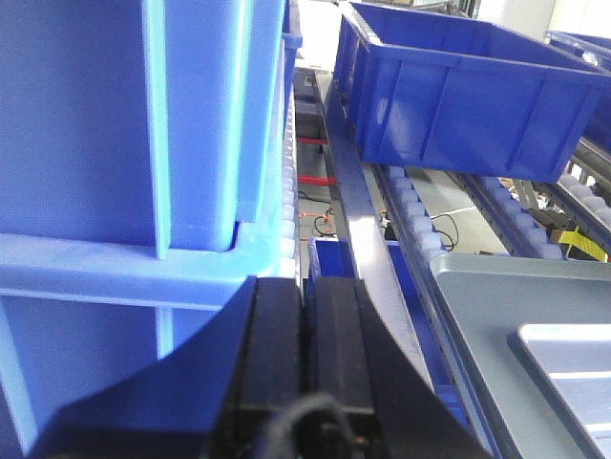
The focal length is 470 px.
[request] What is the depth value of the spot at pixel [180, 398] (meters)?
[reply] 0.069 m
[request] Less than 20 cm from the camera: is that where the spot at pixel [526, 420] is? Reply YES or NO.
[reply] NO
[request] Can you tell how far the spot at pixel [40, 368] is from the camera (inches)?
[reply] 9.3 in
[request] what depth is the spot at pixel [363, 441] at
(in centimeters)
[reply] 7.1 cm
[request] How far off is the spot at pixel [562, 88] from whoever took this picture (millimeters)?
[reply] 628 mm
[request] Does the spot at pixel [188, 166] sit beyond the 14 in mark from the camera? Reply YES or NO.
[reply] NO
